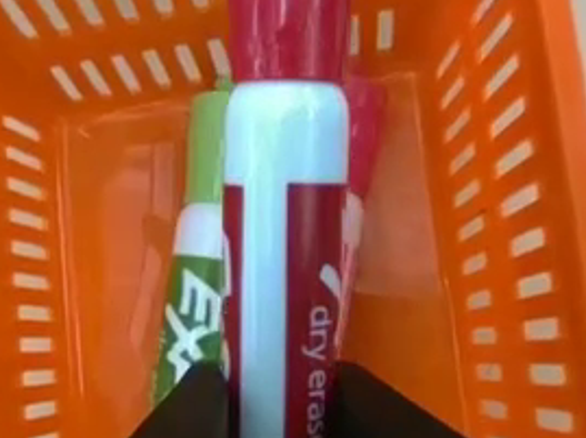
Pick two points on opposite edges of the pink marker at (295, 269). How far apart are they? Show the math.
True span ≈ 1.4 cm
Edge pixels: (227, 269), (341, 270)
Span in the image = √((341 − 227)² + (270 − 269)²) = 114 px
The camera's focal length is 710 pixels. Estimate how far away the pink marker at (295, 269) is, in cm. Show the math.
Depth = focal length × true span ÷ span in the image = 710 × 1.4 ÷ 114 = 8.7 cm
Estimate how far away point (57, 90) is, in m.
0.158
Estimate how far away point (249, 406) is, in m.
0.090
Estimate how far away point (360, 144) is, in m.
0.146
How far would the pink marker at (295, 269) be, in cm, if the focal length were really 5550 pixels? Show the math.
Depth = focal length × true span ÷ span in the image = 5550 × 1.4 ÷ 114 = 68.2 cm
